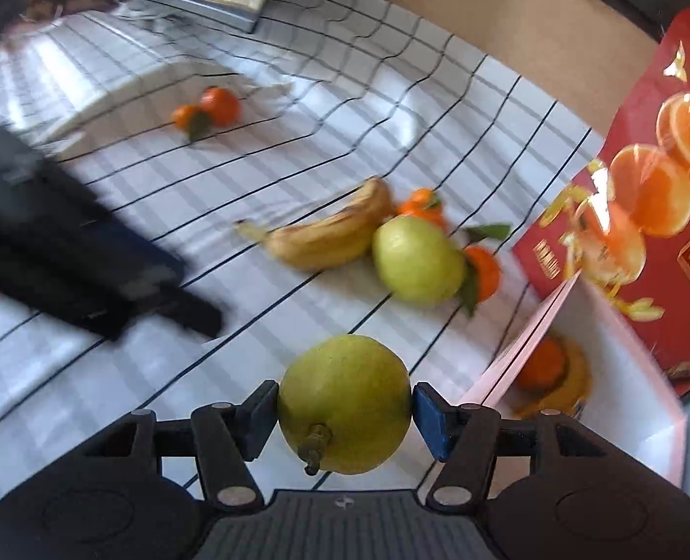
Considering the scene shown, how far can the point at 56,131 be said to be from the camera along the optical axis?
10.06 inches

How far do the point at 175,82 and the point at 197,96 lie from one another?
31mm

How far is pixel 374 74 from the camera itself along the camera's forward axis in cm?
37.1

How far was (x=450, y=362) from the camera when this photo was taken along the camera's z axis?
252mm

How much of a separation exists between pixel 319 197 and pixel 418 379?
0.587ft

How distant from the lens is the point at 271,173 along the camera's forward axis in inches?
12.69

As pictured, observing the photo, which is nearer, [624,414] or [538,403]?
[538,403]

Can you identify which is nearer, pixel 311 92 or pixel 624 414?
pixel 624 414

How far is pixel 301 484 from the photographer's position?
0.553ft

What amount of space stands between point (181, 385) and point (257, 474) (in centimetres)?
6.3

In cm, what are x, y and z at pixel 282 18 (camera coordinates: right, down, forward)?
(-8.3, -35.6, 39.9)

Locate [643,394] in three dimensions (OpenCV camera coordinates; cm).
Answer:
(27.9, 10.2, 24.5)

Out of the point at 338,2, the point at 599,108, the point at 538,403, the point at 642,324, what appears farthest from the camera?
the point at 338,2

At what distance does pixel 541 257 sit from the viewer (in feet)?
1.088

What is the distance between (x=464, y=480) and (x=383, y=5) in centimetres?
49.5

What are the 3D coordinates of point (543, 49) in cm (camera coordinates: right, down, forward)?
(21.1, -25.1, 29.2)

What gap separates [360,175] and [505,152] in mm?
171

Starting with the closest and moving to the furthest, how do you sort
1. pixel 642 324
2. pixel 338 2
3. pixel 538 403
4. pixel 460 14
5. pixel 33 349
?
pixel 33 349 → pixel 538 403 → pixel 642 324 → pixel 460 14 → pixel 338 2

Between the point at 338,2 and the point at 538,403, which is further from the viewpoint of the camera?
the point at 338,2

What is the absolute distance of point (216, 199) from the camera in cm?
27.8

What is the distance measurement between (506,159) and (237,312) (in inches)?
13.13

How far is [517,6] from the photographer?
28.3cm

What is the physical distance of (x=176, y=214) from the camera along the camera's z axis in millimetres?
255
